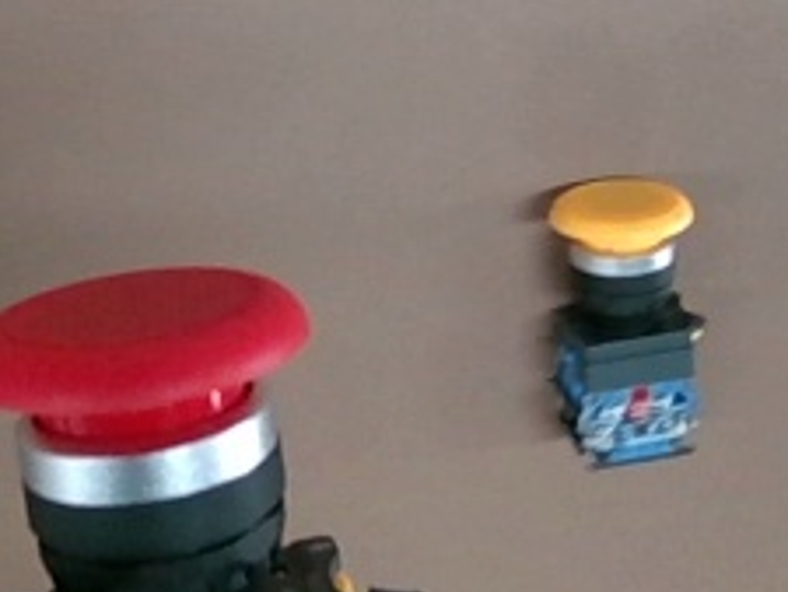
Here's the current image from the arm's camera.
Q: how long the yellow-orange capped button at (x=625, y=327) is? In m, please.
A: 0.081
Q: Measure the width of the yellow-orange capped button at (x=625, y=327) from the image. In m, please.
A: 0.040
